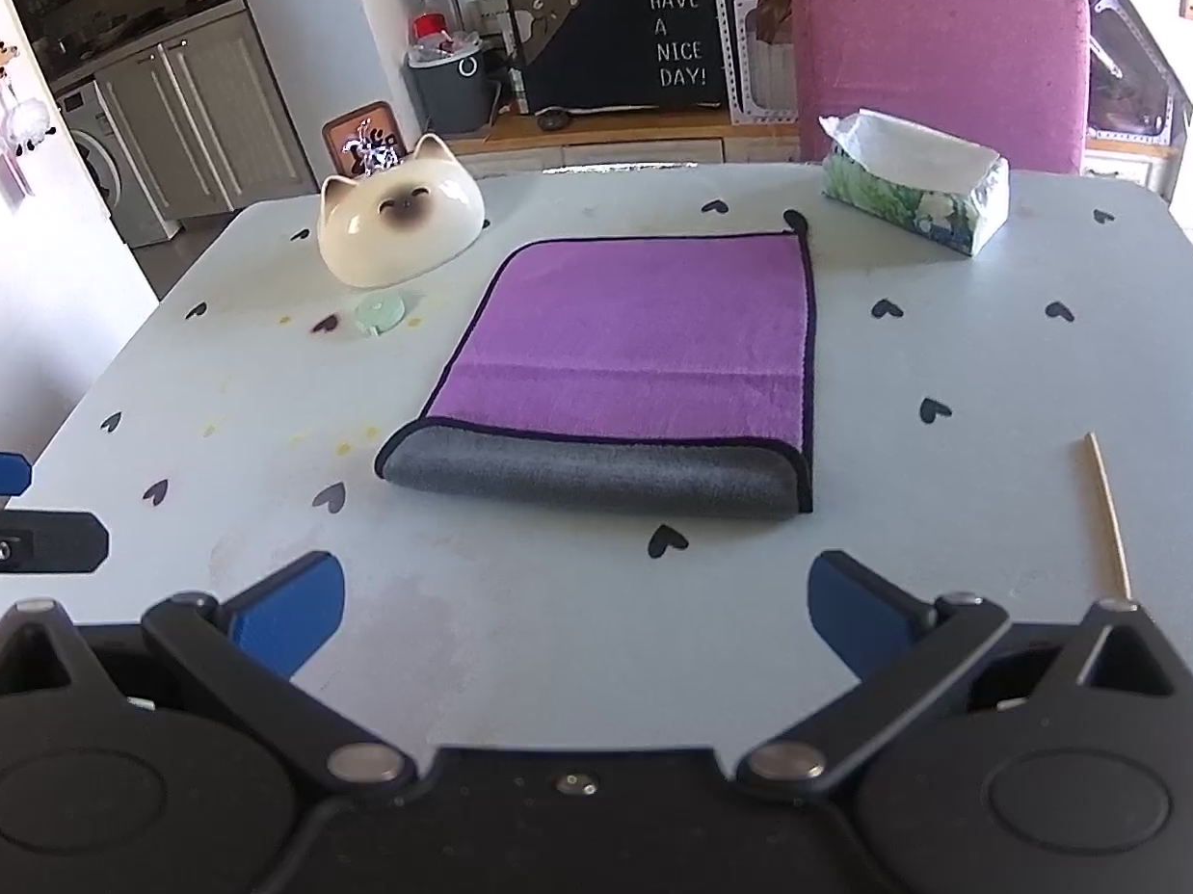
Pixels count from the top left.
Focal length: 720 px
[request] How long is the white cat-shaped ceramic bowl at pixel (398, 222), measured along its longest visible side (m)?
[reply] 0.175 metres
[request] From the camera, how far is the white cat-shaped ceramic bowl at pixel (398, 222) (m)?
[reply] 0.673 metres
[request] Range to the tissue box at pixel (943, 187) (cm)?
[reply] 55.2 centimetres
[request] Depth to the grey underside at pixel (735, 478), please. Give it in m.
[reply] 0.444 metres
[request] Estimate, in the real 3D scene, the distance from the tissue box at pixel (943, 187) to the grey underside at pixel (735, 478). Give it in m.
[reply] 0.334 metres
